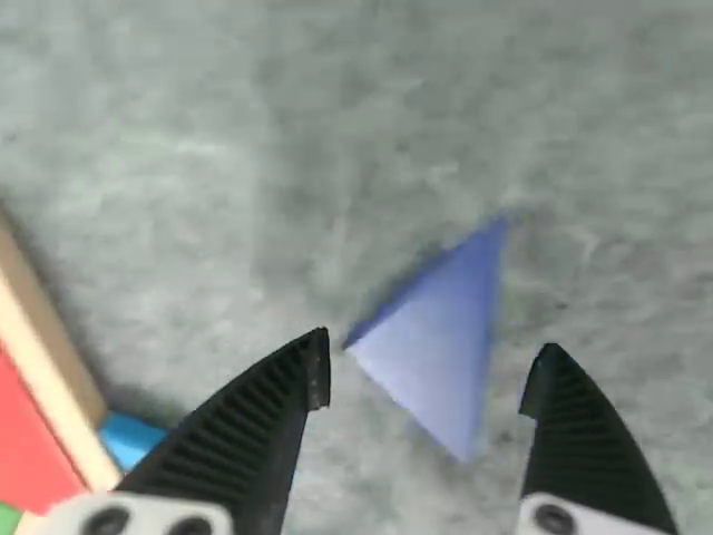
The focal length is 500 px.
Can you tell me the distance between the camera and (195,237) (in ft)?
0.413

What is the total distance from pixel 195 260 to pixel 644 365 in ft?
0.392

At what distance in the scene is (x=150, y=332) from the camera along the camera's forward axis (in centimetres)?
13.7

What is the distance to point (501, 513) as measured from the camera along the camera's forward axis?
0.153 m

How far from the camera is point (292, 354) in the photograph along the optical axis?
0.380ft

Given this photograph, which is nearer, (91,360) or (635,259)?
(635,259)

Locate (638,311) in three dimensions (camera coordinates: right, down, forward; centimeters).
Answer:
(6.8, 1.1, 12.6)

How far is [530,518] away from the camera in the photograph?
7.4 centimetres

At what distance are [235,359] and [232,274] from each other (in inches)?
1.00

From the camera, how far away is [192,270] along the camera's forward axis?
5.08 inches

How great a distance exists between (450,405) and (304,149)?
0.260 ft

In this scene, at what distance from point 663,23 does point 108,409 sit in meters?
0.169

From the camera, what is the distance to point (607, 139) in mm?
111

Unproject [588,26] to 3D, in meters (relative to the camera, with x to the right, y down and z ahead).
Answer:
(0.045, -0.050, 0.103)

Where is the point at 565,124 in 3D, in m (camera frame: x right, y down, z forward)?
(0.044, -0.032, 0.111)

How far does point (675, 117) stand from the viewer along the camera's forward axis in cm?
10.9

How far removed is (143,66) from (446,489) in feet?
0.454

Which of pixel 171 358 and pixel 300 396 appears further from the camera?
pixel 171 358

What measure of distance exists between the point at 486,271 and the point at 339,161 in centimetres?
4.5

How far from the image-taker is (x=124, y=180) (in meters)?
0.121

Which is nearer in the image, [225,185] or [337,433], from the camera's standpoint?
[225,185]
